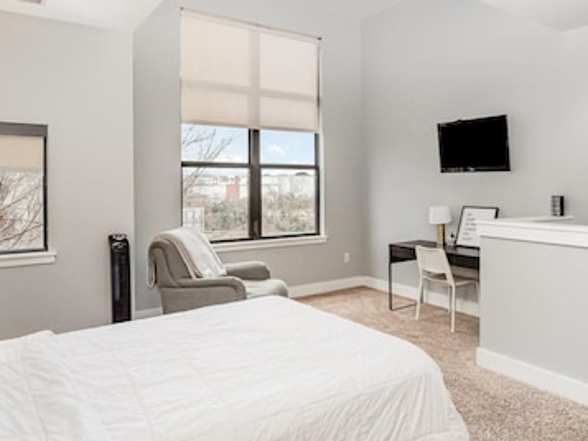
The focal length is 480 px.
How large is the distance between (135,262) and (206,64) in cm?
210

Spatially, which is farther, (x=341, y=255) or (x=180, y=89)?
(x=341, y=255)

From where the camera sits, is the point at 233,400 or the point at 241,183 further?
the point at 241,183

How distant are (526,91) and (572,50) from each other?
20.0 inches

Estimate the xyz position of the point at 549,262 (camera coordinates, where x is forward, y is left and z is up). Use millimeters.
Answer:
(2862, -1618, -265)

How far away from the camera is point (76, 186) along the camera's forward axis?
4.18 m

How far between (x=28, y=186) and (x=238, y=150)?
2.01 m

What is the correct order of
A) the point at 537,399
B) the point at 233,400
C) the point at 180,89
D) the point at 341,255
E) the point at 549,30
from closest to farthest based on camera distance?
the point at 233,400, the point at 537,399, the point at 549,30, the point at 180,89, the point at 341,255

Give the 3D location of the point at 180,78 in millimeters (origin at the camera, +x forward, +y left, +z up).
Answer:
(4885, 1104, 1429)

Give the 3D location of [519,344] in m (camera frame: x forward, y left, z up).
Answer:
(3.10, -1.53, -0.84)

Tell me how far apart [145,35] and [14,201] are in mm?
1887

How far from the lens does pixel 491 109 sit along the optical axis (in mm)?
4358

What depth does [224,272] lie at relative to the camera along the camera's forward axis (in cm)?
403

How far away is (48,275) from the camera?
13.6 ft

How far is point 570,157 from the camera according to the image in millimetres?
3701

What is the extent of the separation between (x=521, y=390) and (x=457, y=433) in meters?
1.36

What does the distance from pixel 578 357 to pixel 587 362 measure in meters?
0.05

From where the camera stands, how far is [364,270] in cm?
613

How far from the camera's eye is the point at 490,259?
3274 mm

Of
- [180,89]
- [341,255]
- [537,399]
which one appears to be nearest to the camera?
[537,399]

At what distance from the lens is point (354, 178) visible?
602cm

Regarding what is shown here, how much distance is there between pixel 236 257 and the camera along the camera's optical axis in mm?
5289
